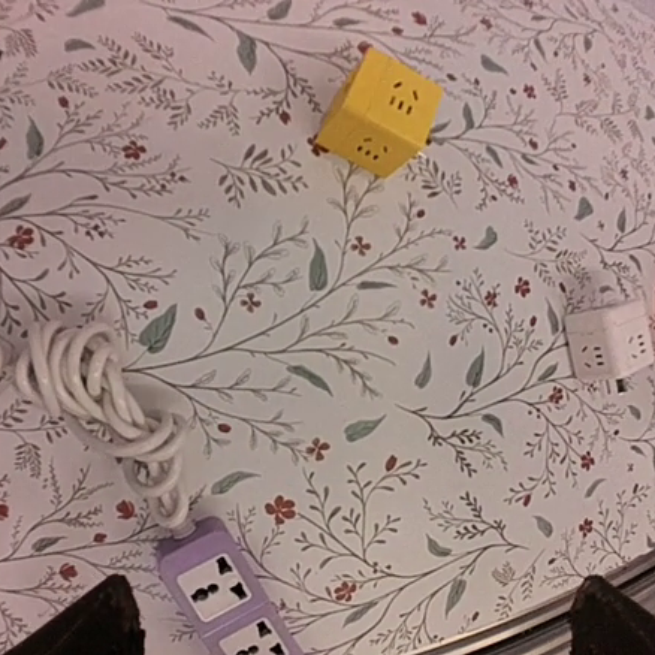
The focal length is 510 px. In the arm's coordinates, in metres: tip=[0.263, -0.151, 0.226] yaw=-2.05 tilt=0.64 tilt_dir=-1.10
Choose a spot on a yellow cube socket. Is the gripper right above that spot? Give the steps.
Yellow cube socket: pixel (379, 120)
Where the gripper would land: (209, 461)
Gap right in the picture ≈ 0.087 m
Gap up in the picture ≈ 0.210 m
Picture right, in the arm's axes = (cos(yaw), sin(yaw)) = (cos(-2.05), sin(-2.05)) = (-0.461, -0.887)
Picture up, in the arm's axes = (-sin(yaw), cos(yaw)) = (0.887, -0.461)
Move = gap right × picture right + gap up × picture up = 0.087 × (-0.461, -0.887) + 0.210 × (0.887, -0.461) = (0.146, -0.174) m
Target = tip + move = (0.263, -0.151) + (0.146, -0.174) = (0.409, -0.325) m
Distance to move = √(0.146² + (-0.174)²) = 0.227 m
Lined up (within 0.02 m)? 0.227 ≥ 0.02, so no
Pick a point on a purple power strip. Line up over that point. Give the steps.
Purple power strip: pixel (210, 579)
Where the gripper would land: (209, 461)
Gap right in the picture ≈ -0.006 m
Gap up in the picture ≈ -0.066 m
Picture right, in the arm's axes = (cos(yaw), sin(yaw)) = (cos(-2.05), sin(-2.05)) = (-0.461, -0.887)
Picture up, in the arm's axes = (-sin(yaw), cos(yaw)) = (0.887, -0.461)
Move = gap right × picture right + gap up × picture up = -0.006 × (-0.461, -0.887) + (-0.066) × (0.887, -0.461) = (-0.056, 0.036) m
Target = tip + move = (0.263, -0.151) + (-0.056, 0.036) = (0.207, -0.115) m
Distance to move = √((-0.056)² + 0.036²) = 0.067 m
Already lined up (within 0.02 m)? 0.067 ≥ 0.02, so no
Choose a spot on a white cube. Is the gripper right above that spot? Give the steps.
White cube: pixel (612, 344)
Where the gripper would land: (209, 461)
Gap right in the picture ≈ 0.294 m
Gap up in the picture ≈ 0.078 m
Picture right, in the arm's axes = (cos(yaw), sin(yaw)) = (cos(-2.05), sin(-2.05)) = (-0.461, -0.887)
Picture up, in the arm's axes = (-sin(yaw), cos(yaw)) = (0.887, -0.461)
Move = gap right × picture right + gap up × picture up = 0.294 × (-0.461, -0.887) + 0.078 × (0.887, -0.461) = (-0.066, -0.297) m
Target = tip + move = (0.263, -0.151) + (-0.066, -0.297) = (0.197, -0.448) m
Distance to move = √((-0.066)² + (-0.297)²) = 0.304 m
Lined up (within 0.02 m)? 0.304 ≥ 0.02, so no
